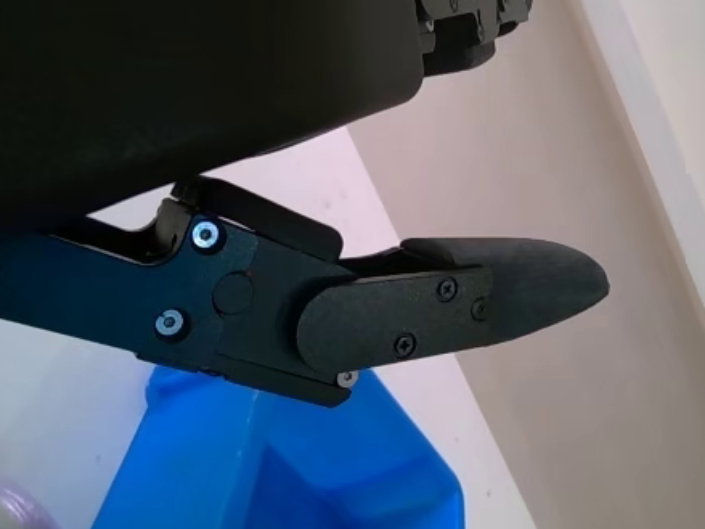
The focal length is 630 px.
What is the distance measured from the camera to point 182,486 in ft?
0.699

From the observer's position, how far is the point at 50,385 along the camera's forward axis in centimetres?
23.0

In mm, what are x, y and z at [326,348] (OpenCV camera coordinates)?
(-3, 11, 85)

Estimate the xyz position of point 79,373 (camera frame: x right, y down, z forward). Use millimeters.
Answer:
(-102, 41, 241)

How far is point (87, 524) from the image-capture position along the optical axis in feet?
0.741

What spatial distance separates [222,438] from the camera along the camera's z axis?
0.719 ft

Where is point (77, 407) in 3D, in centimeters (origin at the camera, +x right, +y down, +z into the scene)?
(-10.1, 5.3, 23.7)

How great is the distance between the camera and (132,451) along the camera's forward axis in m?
0.247

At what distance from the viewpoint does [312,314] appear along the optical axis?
83mm

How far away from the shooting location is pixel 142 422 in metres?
0.258

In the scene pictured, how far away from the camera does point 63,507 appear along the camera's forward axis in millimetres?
221

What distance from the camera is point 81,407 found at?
238 millimetres
